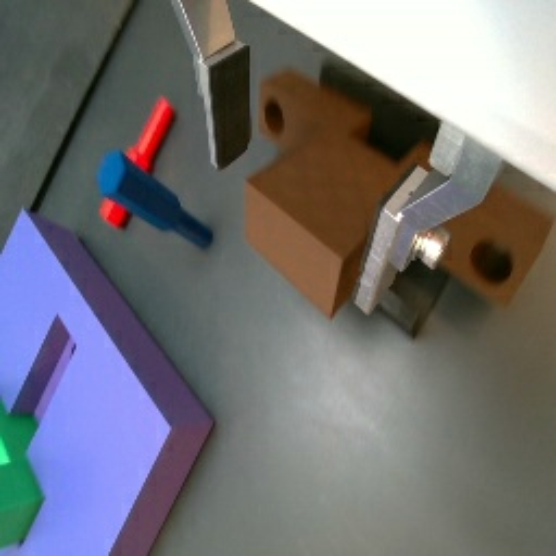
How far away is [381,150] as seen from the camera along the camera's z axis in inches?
8.79

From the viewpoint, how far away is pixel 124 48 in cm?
37.9

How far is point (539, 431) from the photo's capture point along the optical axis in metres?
0.18

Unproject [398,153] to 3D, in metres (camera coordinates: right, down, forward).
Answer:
(0.081, -0.061, 0.215)

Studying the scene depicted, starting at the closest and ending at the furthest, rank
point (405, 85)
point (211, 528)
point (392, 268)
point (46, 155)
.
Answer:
1. point (405, 85)
2. point (392, 268)
3. point (211, 528)
4. point (46, 155)

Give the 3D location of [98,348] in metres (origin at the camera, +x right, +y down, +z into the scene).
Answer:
(-0.124, 0.037, 0.244)

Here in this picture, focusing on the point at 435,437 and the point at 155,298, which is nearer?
the point at 435,437

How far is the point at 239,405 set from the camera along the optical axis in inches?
9.92

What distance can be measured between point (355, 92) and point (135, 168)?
14.4cm

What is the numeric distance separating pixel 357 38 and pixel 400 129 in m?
0.15

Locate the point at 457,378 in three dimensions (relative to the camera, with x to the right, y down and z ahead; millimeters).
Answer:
(110, 44, 200)

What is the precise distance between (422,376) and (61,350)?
0.924 ft

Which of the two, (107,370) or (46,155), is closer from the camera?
(107,370)

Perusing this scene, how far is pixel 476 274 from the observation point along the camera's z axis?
0.18 metres

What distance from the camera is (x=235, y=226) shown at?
280 mm

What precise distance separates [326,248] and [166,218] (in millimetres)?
133

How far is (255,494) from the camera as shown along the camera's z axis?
0.24 metres

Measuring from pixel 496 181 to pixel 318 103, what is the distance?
11.7cm

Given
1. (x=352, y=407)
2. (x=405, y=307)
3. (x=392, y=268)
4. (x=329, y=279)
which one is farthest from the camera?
(x=352, y=407)

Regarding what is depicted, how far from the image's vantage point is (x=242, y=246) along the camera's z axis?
27.5 cm

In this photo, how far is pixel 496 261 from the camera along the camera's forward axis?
18.5cm

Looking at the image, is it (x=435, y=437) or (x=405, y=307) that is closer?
(x=405, y=307)

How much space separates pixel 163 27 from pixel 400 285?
31.9 cm
